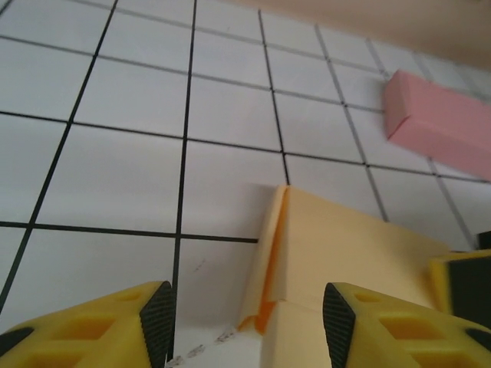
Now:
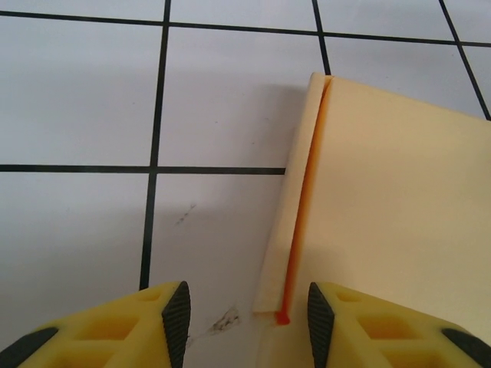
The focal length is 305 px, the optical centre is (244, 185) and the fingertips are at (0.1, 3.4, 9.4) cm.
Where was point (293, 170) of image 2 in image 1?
[267, 241]
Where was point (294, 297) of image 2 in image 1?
[271, 313]
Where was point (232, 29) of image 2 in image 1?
[227, 146]
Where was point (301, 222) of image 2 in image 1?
[273, 271]
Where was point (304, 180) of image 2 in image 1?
[274, 247]
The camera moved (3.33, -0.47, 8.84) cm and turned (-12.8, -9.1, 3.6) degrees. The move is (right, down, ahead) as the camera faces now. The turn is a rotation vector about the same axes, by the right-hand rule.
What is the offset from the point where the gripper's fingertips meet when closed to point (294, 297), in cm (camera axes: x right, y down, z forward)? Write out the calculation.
Match in image 1: (271, 313)
Lens distortion: small
Without the rotation = (271, 313) rotated by (12.8, 9.1, -3.6) degrees = (323, 238)
Parallax in y = 238 - 297 = -59 px
Pixels from centre = 238 - 185 = 53 px
Depth = (focal length * move down - pixels from centre * move ahead) / parallax = (305 * (-0.47) - 53 * 8.84) / (-59) = (-143.35 - 468.52) / (-59) = -611.87 / (-59) = 10.4 cm
Right of the camera = (x - centre x) * depth / focal length = (294 - 244) * 10.4 / 305 = 1.7 cm
Down from the camera = (y - centre y) * depth / focal length = (297 - 185) * 10.4 / 305 = 3.8 cm
Offset = (right, down, depth) - fingertips = (1.7, 3.8, 10.4) - (0.1, 3.4, 9.4) = (1.6, 0.4, 1.0) cm
Between the fingers? maybe
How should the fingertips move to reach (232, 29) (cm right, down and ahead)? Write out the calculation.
Match in image 1: (227, 146)
Lens distortion: small
Without the rotation = (227, 146) rotated by (12.8, 9.1, -3.6) degrees = (271, 73)
Parallax in y = 73 - 29 = 44 px
Pixels from centre = 73 - 185 = -112 px
Depth = (focal length * move down - pixels from centre * move ahead) / parallax = (305 * (-0.47) - (-112) * 8.84) / 44 = (-143.35 - (-990.08)) / 44 = 846.73 / 44 = 19.2 cm
Right of the camera = (x - centre x) * depth / focal length = (232 - 244) * 19.2 / 305 = -0.8 cm
Down from the camera = (y - centre y) * depth / focal length = (29 - 185) * 19.2 / 305 = -9.8 cm
Offset = (right, down, depth) - fingertips = (-0.8, -9.8, 19.2) - (0.1, 3.4, 9.4) = (-0.9, -13.2, 9.8) cm
Between the fingers? no
